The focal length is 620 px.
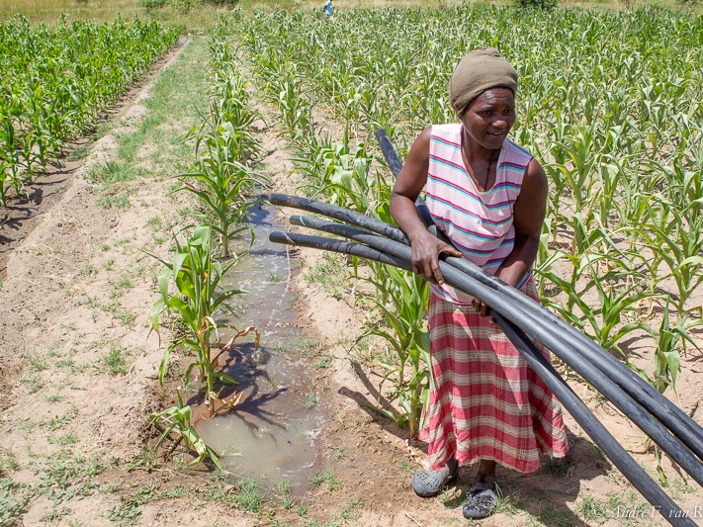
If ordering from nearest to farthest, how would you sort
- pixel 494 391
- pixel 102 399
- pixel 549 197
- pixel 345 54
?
pixel 494 391, pixel 102 399, pixel 549 197, pixel 345 54

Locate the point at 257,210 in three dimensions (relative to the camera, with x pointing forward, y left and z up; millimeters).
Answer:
(5516, 838, 477)

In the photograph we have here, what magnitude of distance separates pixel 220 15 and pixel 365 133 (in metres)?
17.3

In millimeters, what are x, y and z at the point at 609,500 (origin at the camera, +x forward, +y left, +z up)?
(2270, -957, -880)

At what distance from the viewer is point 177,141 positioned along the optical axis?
713 centimetres

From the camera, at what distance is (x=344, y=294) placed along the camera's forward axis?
389 cm

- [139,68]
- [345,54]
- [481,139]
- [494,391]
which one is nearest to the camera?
[481,139]

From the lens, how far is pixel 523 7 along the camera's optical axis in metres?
18.9

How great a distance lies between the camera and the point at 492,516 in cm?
224

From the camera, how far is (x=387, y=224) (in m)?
1.94

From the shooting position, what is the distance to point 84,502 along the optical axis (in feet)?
7.63

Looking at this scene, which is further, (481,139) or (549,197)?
(549,197)

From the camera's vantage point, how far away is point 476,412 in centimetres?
214

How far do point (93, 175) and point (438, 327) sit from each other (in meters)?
5.06

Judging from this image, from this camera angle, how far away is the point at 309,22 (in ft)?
54.1

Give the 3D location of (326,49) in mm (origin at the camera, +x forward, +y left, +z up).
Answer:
(10124, 404, 3507)

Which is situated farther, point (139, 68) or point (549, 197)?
point (139, 68)

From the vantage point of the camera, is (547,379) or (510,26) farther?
(510,26)

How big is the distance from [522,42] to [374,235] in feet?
29.4

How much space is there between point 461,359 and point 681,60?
7191mm

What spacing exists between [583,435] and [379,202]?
146cm

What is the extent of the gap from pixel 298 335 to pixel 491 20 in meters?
13.2

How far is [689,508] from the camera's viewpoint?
2202 mm
